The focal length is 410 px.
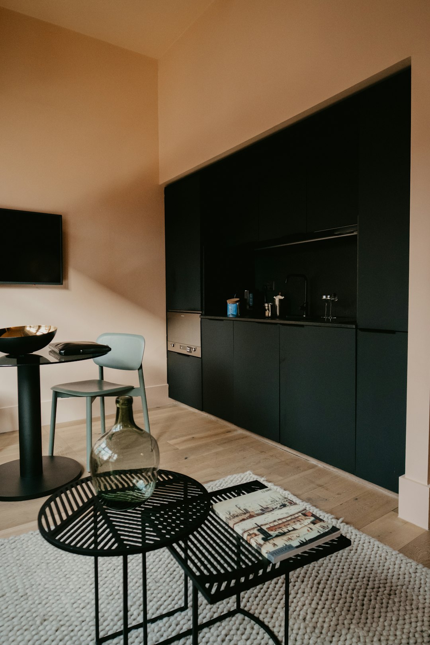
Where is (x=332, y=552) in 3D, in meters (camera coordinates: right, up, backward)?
(0.29, -0.57, -1.02)

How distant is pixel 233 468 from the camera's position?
8.29 feet

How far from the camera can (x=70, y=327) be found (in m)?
3.59

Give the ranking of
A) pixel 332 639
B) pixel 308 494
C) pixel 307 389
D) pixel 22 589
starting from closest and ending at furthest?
pixel 332 639
pixel 22 589
pixel 308 494
pixel 307 389

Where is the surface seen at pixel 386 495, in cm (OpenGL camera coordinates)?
(91, -91, -217)

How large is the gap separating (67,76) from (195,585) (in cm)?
393

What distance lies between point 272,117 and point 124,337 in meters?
1.84

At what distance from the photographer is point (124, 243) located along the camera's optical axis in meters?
3.88

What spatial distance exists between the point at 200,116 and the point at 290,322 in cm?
200

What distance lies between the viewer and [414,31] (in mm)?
1896

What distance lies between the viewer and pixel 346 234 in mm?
2662

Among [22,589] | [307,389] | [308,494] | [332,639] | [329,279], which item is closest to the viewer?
[332,639]

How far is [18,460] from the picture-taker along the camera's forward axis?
2.62 metres

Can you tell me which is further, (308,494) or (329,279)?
(329,279)

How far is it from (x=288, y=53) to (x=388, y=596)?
2.89m

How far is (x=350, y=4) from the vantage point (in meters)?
2.18

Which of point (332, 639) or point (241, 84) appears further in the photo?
point (241, 84)

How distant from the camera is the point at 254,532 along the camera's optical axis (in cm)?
106

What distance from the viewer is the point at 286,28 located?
2.59 m

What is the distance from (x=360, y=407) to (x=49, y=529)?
68.9 inches

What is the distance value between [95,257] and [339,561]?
3.03 m

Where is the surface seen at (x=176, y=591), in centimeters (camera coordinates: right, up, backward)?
(-14, -95, -146)

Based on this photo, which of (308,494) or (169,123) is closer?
(308,494)
